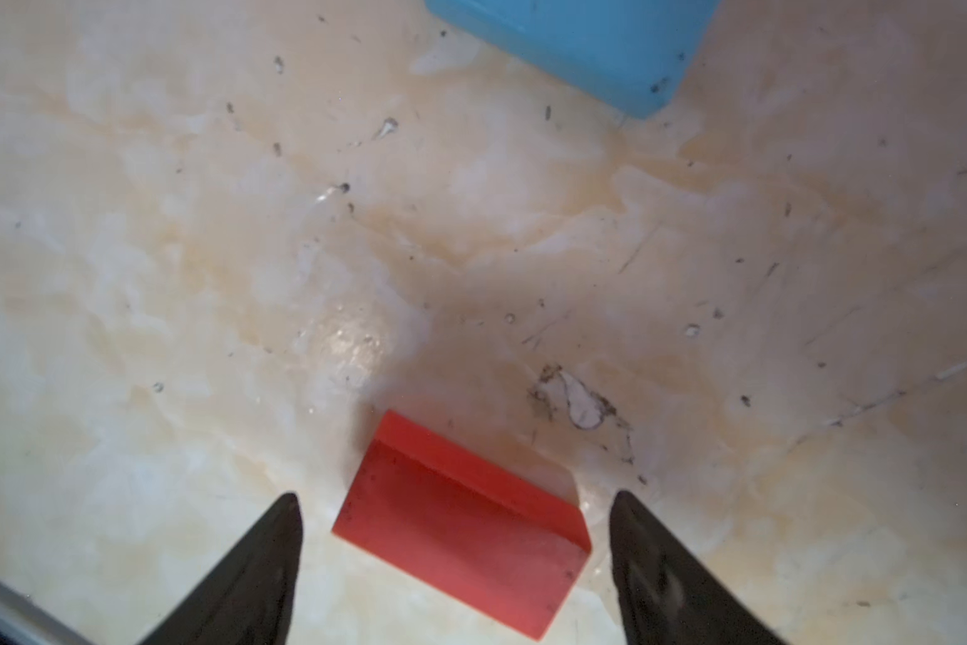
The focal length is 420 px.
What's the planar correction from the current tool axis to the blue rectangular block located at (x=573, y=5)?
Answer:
Right by 0.025 m / up by 0.097 m
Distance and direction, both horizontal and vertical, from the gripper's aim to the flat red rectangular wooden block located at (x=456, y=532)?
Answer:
Right by 0.002 m / down by 0.011 m
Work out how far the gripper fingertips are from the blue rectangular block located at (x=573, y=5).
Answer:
0.107 m
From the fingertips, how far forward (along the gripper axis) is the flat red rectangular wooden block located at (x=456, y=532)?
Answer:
0.006 m
